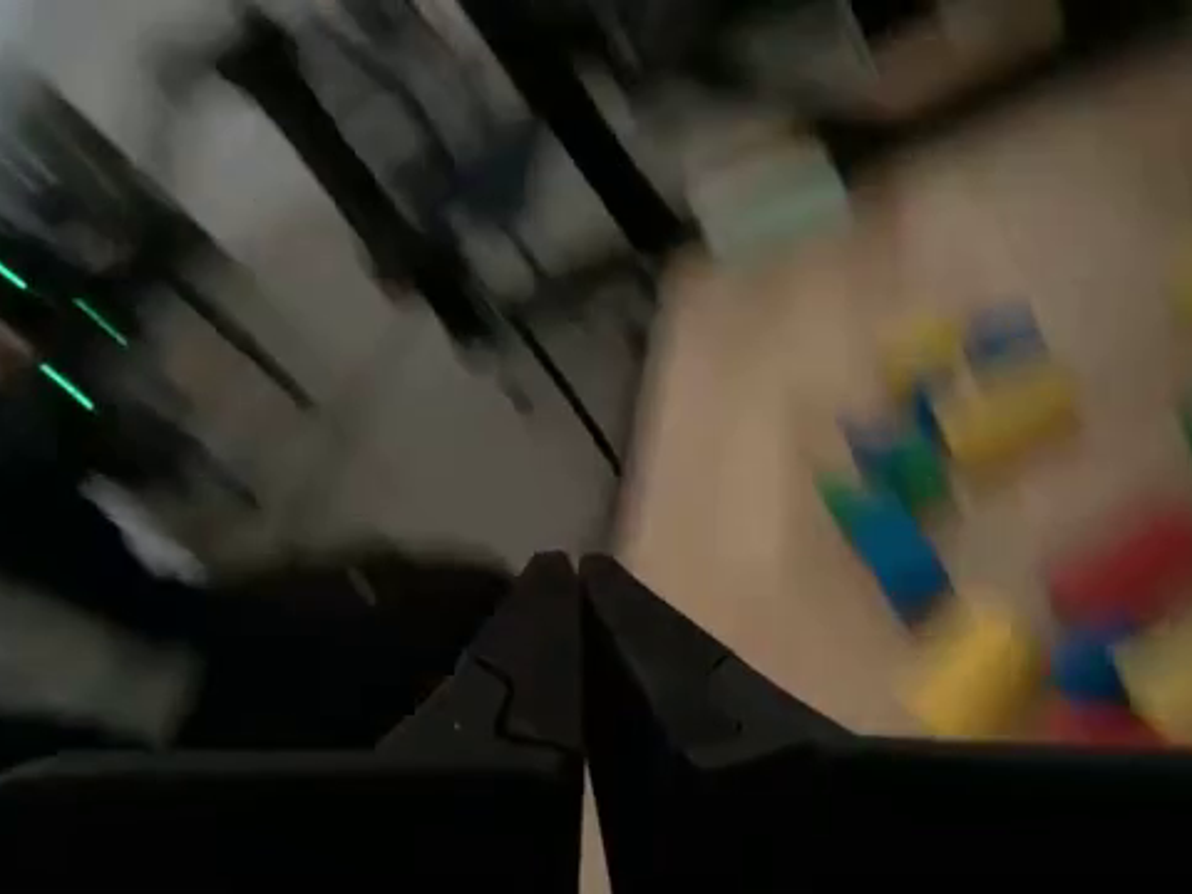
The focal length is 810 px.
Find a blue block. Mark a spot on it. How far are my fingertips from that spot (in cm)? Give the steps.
Where the fingertips would meet: at (579, 588), depth ≈ 10.9 cm
Blue block: at (1086, 681), depth ≈ 32.4 cm
Ahead = object depth − fingertip depth = 32.4 − 10.9 = 21.5 cm
Right of the fingertips ≈ 22.8 cm
Down from the fingertips ≈ 7.5 cm
Total distance = √(ahead² + right² + down²) = √(21.5² + 22.8² + 7.5²) = 32.2 cm
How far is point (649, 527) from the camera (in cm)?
55.1
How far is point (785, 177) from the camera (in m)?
0.639
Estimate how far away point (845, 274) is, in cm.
59.0
